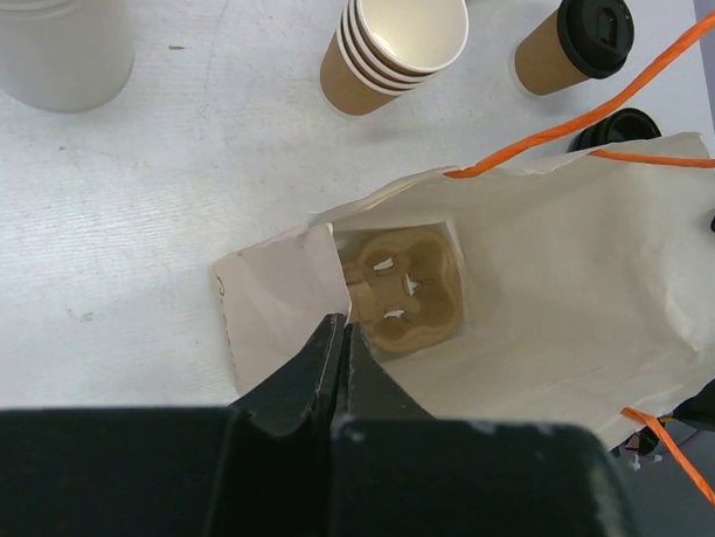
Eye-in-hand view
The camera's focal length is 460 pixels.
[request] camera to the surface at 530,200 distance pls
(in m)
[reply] 0.319
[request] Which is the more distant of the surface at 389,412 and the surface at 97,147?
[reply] surface at 97,147
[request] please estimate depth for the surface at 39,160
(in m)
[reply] 0.345
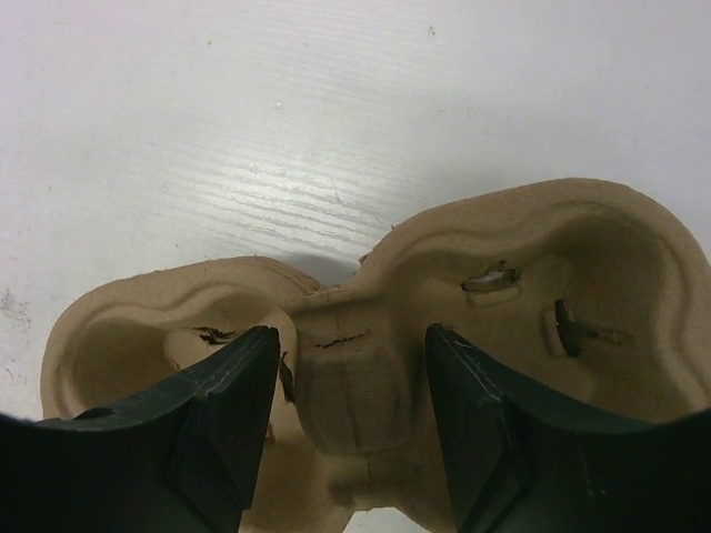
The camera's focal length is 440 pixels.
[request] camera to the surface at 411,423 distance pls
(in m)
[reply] 0.126
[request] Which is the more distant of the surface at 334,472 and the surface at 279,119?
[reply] surface at 279,119
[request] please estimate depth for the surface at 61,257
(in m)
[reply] 0.215
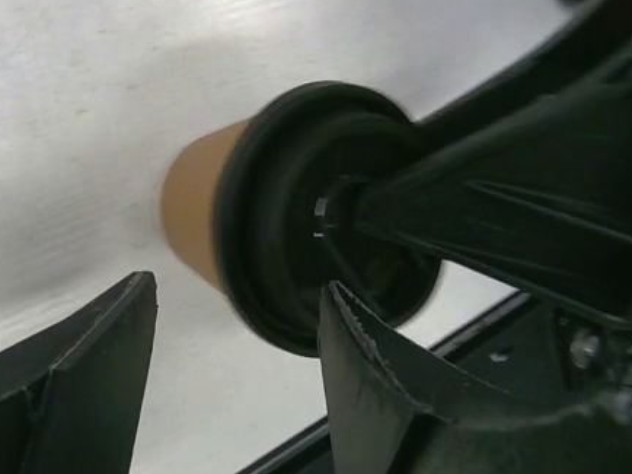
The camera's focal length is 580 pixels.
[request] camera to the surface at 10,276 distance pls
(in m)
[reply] 0.215
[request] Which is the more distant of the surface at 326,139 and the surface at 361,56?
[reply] surface at 361,56
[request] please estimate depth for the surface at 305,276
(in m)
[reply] 0.172
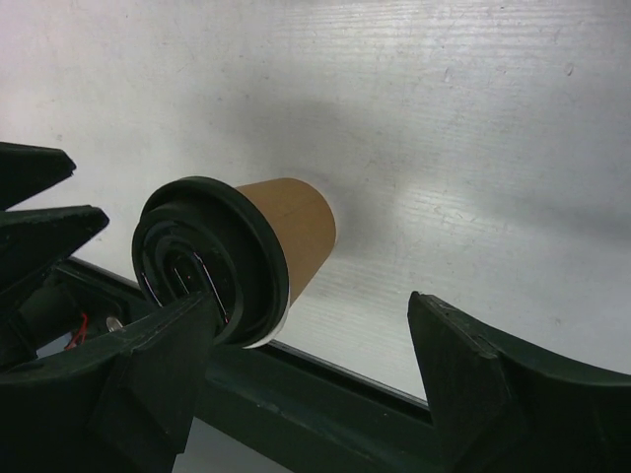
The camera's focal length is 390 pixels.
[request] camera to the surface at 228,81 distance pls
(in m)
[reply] 0.264
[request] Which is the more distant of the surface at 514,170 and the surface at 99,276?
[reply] surface at 99,276
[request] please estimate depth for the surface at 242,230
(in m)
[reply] 0.171
